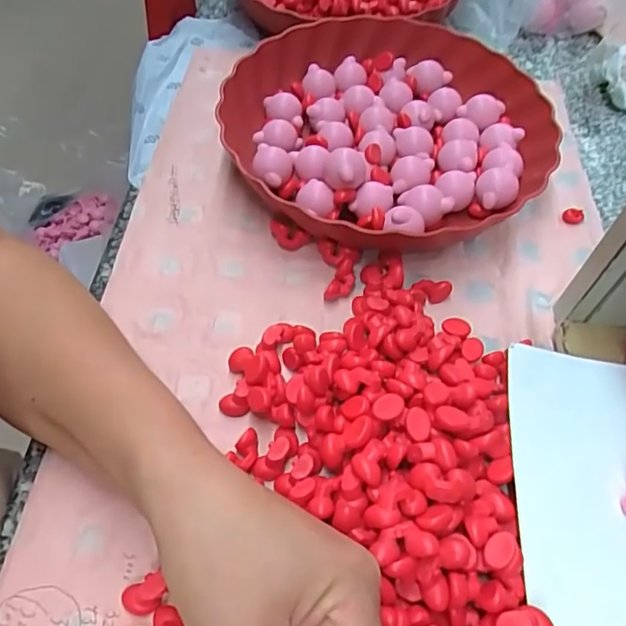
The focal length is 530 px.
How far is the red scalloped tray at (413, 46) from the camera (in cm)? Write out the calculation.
Opposite edges: (221, 134), (561, 134)
Real span ~ 25.6 cm
Span in the image = 561 - 221 = 340 px
Distance = focal length * real span / span in the image = 530 * 25.6 / 340 = 39.9 cm
